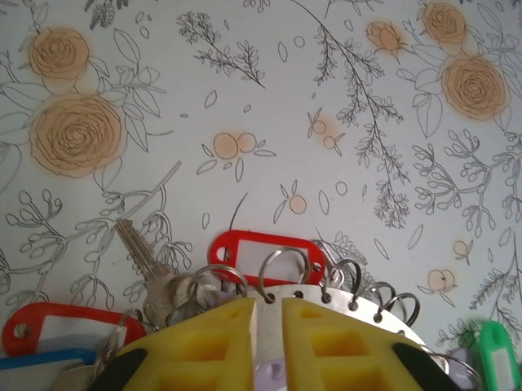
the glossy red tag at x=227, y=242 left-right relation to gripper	Left
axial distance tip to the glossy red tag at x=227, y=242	4 centimeters
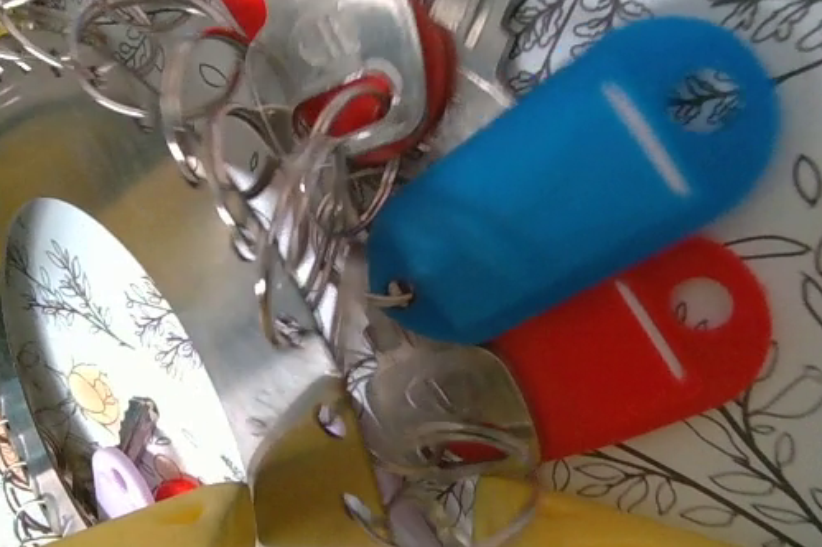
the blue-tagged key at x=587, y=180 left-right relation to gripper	Right
